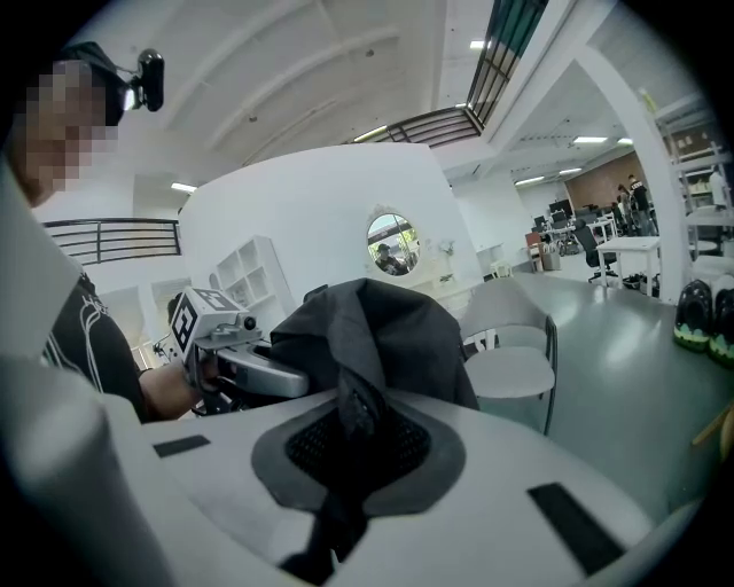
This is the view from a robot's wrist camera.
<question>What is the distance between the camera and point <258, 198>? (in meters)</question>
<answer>1.686m.</answer>
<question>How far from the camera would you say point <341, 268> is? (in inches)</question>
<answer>Close to 63.6in.</answer>
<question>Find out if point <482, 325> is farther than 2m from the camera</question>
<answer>nope</answer>
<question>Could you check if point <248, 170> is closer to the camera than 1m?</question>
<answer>nope</answer>
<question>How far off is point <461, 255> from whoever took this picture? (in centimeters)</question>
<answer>Its depth is about 135.1cm.</answer>
